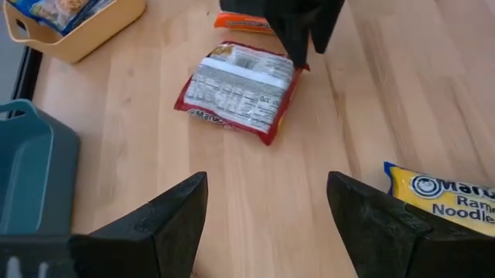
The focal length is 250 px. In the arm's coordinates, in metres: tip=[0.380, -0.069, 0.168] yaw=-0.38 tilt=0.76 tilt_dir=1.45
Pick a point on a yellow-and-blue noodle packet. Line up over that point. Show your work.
Yellow-and-blue noodle packet: pixel (458, 201)
Going straight down, the gripper lands at: (299, 218)
Offset right in the picture: about 0.128 m
Offset up in the picture: about 0.006 m
Picture right, in the arm's axes = (cos(yaw), sin(yaw)) = (cos(-0.38), sin(-0.38)) = (0.929, -0.371)
Picture up, in the arm's axes = (-sin(yaw), cos(yaw)) = (0.371, 0.929)
Move = offset right * picture right + offset up * picture up = 0.128 * (0.929, -0.371) + 0.006 * (0.371, 0.929) = (0.121, -0.042) m
New position = tip + move = (0.380, -0.069) + (0.121, -0.042) = (0.501, -0.111) m
Length of the move = sqrt(0.121^2 + (-0.042)^2) = 0.128 m
Already lined up (within 0.02 m)? 0.128 >= 0.02, so no
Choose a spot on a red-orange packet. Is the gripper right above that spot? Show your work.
Red-orange packet: pixel (237, 89)
Going straight down, the gripper lands at: (299, 218)
Offset right in the picture: about -0.057 m
Offset up in the picture: about 0.142 m
Picture right, in the arm's axes = (cos(yaw), sin(yaw)) = (cos(-0.38), sin(-0.38)) = (0.929, -0.371)
Picture up, in the arm's axes = (-sin(yaw), cos(yaw)) = (0.371, 0.929)
Move = offset right * picture right + offset up * picture up = -0.057 * (0.929, -0.371) + 0.142 * (0.371, 0.929) = (0.000, 0.153) m
New position = tip + move = (0.380, -0.069) + (0.000, 0.153) = (0.380, 0.084) m
Length of the move = sqrt(0.000^2 + 0.153^2) = 0.153 m
Lined up (within 0.02 m)? 0.153 >= 0.02, so no
